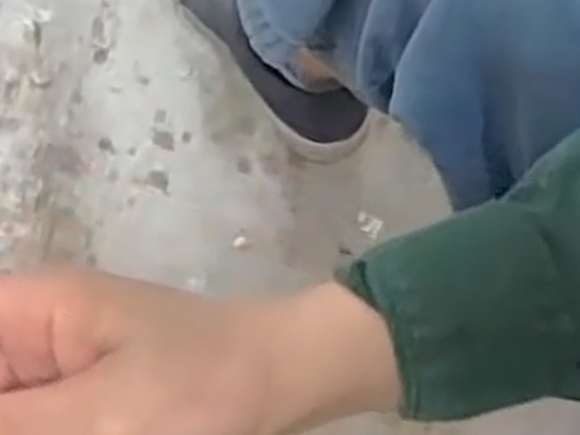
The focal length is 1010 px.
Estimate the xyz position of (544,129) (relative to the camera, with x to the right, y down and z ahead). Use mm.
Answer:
(108, -37, 439)

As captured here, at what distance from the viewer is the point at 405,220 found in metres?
0.815

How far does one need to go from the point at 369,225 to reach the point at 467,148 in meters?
0.344

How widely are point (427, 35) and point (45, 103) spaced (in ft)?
1.602

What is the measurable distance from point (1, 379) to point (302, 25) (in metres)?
0.298

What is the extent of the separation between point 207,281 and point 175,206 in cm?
6.8

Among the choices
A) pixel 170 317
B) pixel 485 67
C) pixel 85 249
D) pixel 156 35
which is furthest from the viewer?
pixel 156 35

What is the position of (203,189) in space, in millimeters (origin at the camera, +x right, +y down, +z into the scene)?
(-71, -22, 824)

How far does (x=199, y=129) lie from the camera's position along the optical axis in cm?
84.2

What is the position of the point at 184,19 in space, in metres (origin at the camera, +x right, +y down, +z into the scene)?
(-0.092, -0.170, 0.875)

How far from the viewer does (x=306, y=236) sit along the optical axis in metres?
0.818

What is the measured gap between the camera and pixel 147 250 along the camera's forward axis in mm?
800

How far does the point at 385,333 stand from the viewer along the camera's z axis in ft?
1.006

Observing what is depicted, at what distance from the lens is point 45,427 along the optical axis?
287 mm

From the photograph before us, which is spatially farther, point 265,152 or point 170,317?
point 265,152

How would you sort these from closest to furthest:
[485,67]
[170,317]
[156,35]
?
[170,317]
[485,67]
[156,35]

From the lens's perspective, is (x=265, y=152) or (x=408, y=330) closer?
(x=408, y=330)

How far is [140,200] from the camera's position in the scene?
0.814 meters

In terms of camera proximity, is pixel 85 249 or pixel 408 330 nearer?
pixel 408 330

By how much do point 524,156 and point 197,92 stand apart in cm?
44.5

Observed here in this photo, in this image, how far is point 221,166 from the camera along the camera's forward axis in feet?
2.731

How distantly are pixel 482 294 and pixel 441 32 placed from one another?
6.11 inches

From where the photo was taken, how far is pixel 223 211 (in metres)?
0.819
